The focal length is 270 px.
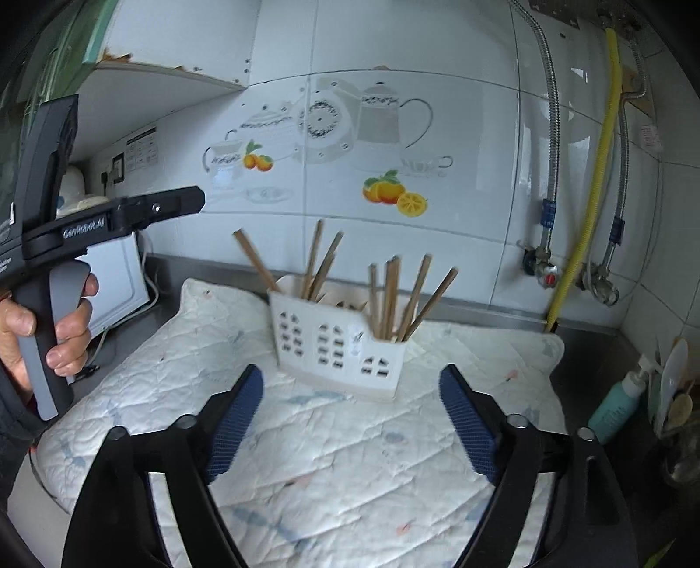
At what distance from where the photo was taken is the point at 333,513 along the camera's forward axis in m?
0.214

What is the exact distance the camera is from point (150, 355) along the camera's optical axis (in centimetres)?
39.8

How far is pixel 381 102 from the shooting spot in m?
0.321

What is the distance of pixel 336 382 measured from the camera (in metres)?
0.375

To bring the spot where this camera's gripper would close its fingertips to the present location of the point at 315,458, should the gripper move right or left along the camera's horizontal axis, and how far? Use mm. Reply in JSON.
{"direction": "left", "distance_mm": 41}

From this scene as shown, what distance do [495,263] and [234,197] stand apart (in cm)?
47.5

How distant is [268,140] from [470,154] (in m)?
0.326

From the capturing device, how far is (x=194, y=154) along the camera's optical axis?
17.05 inches

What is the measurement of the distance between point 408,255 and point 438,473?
1.044 feet

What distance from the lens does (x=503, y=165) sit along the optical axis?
0.312m

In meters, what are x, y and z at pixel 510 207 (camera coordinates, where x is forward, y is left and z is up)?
(0.336, -0.242, 0.135)

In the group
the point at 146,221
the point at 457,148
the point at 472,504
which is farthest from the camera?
the point at 457,148

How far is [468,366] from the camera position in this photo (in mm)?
419

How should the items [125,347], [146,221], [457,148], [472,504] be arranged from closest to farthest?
[146,221], [472,504], [457,148], [125,347]

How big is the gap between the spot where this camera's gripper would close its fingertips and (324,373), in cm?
25.9

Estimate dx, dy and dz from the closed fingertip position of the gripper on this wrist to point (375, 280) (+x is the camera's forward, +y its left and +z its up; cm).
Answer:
(12.0, -2.3, 5.2)

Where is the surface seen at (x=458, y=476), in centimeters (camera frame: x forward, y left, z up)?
(24.9, -13.0, -21.3)

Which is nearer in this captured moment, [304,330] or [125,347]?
[304,330]

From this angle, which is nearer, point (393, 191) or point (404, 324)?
point (404, 324)

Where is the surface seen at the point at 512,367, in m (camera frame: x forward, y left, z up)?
(0.399, -0.288, -0.124)

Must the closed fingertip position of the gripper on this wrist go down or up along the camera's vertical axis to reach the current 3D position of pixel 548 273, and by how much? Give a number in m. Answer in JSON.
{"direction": "up", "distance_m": 0.069}

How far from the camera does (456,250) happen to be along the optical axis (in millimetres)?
390

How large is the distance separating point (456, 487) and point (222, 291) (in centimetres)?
52.9

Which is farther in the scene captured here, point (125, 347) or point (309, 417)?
point (125, 347)

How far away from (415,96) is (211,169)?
0.396 meters

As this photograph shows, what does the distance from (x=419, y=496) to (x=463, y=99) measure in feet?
1.702

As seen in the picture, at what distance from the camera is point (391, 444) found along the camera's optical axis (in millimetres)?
299
